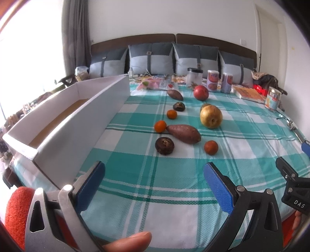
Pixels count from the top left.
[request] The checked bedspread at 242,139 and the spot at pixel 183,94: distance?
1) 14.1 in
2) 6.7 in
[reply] 1
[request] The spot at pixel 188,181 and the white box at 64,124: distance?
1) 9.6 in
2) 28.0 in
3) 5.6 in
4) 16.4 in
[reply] 1
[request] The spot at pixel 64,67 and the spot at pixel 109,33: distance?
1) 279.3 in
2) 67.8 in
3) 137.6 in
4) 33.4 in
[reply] 4
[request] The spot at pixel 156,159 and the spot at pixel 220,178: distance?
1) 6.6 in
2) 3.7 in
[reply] 1
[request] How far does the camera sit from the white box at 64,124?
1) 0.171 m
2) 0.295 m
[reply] 1
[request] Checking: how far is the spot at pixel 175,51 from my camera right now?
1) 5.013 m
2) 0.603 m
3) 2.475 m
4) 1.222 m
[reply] 4
